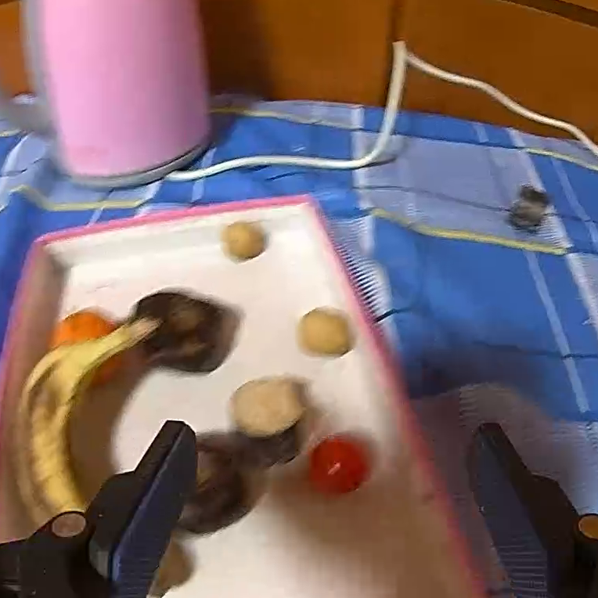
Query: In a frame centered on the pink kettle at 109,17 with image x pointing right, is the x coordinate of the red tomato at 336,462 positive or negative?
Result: positive
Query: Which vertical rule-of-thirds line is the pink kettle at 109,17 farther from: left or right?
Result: right
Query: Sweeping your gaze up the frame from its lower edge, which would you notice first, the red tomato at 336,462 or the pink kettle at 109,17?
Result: the red tomato
